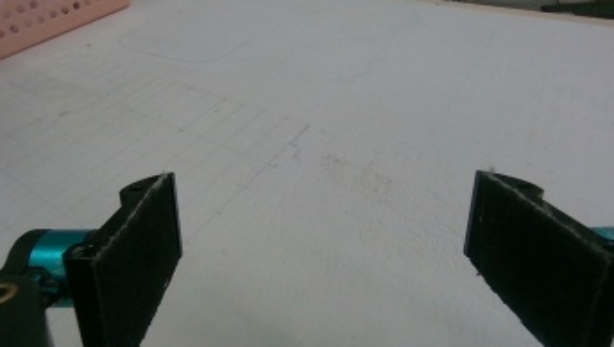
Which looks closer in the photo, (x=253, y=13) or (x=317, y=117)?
(x=317, y=117)

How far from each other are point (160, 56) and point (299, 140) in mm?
201

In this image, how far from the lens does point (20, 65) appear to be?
37.6 cm

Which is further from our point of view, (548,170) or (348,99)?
(348,99)

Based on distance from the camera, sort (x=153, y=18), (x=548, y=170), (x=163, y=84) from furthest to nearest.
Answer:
(x=153, y=18)
(x=163, y=84)
(x=548, y=170)

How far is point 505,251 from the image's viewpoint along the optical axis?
0.287 ft

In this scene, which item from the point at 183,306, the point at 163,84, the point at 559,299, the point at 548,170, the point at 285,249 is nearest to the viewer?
the point at 559,299

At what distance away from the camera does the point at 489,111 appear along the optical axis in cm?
27.2

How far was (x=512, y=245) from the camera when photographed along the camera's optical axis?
0.085m

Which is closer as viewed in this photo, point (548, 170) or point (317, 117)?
point (548, 170)

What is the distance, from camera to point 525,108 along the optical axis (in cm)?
27.4

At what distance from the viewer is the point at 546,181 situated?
0.219m

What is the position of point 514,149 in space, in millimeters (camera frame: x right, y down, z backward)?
(124, -14, -241)

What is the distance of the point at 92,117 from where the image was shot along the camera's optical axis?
0.960 ft

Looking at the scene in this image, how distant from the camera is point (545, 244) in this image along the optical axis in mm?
76

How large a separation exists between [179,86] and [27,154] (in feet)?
0.405

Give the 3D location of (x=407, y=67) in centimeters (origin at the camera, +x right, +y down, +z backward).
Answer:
(8.1, -8.7, -32.6)

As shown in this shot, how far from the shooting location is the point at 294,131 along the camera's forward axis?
0.866 ft

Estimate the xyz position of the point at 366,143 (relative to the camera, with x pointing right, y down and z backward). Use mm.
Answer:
(37, -19, -250)

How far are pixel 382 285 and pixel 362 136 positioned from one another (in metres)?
0.110

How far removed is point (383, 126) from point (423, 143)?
3.0cm

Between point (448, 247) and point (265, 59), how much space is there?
0.237 metres
